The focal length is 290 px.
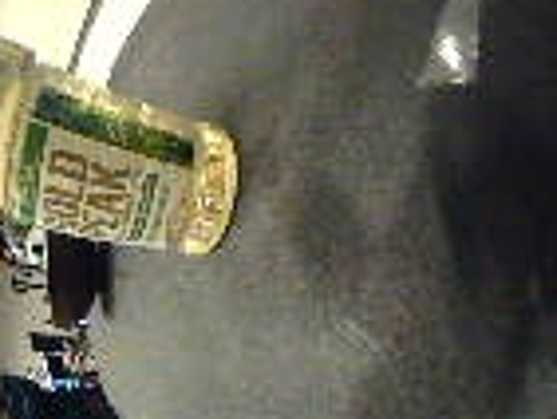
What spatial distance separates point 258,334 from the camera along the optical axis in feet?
0.51

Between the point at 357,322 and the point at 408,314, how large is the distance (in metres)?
0.02

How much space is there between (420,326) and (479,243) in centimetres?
3.5

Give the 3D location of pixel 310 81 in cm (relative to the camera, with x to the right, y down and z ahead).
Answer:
(1.3, -6.3, 14.5)

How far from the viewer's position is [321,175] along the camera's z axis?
132 millimetres

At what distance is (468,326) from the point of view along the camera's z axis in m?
0.08

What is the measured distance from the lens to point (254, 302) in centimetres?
15.8

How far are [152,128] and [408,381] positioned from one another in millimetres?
141

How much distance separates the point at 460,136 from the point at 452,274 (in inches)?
1.83

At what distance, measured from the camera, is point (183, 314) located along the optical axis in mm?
216

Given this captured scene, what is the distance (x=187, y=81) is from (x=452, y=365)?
0.28 m

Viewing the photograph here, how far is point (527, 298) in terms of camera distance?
0.226 feet

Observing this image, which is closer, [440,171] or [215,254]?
[440,171]

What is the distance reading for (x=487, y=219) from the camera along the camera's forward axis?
78 millimetres

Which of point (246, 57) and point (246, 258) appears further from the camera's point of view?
point (246, 57)

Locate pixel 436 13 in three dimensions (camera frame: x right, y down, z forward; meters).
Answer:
(0.060, -0.079, 0.094)

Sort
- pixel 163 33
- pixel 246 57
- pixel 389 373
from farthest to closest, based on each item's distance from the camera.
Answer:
pixel 163 33, pixel 246 57, pixel 389 373

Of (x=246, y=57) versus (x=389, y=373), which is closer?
(x=389, y=373)

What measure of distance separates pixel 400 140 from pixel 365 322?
6.9cm

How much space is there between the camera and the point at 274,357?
0.15 m

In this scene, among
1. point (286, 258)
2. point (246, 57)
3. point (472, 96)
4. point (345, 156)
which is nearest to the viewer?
point (472, 96)

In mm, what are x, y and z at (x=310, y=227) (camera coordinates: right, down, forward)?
(13, 8, 134)

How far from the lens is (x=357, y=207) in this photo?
0.382 feet
